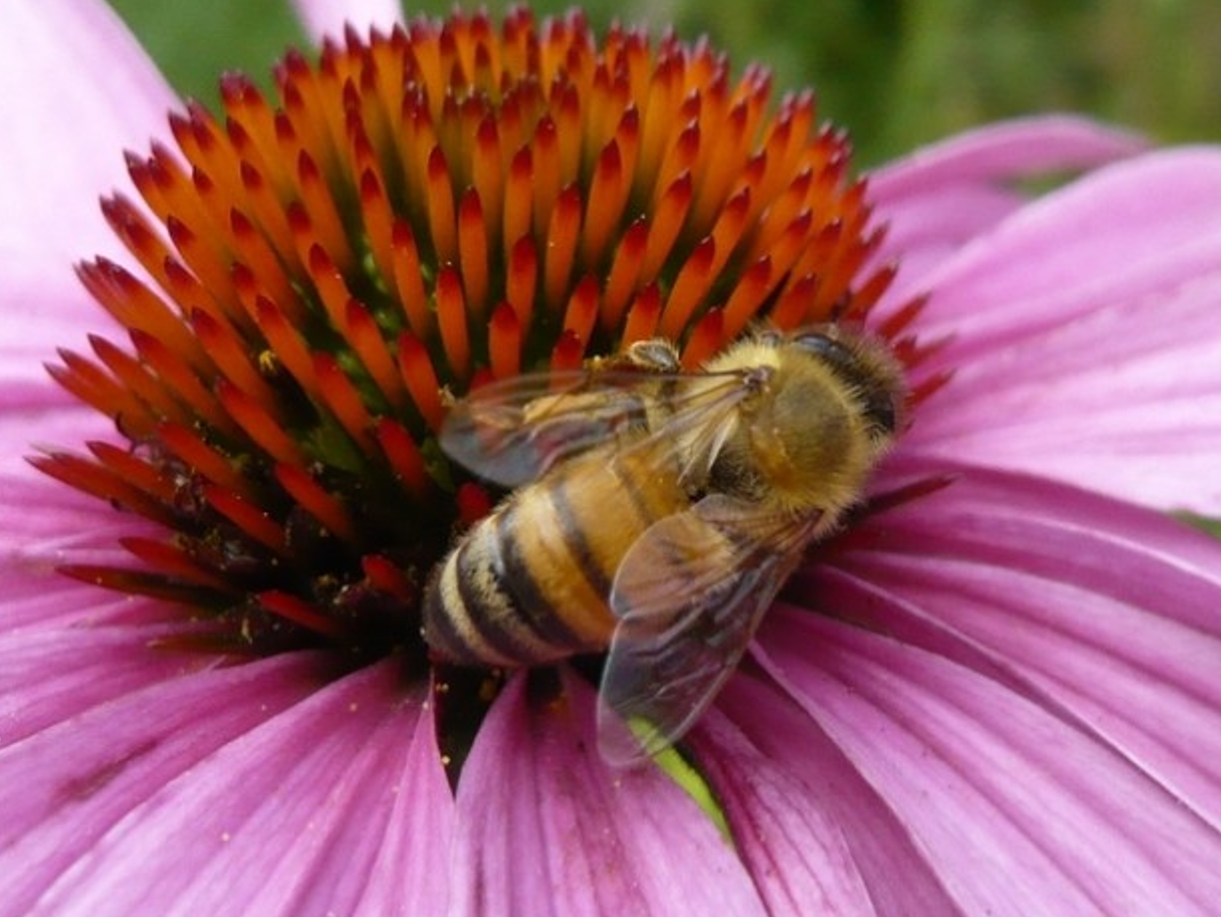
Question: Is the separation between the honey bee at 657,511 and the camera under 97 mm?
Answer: yes

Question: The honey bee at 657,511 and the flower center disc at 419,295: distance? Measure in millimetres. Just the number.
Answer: 9

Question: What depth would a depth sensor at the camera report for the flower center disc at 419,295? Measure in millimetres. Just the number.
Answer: 62

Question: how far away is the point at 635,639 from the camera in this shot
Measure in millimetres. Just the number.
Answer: 54

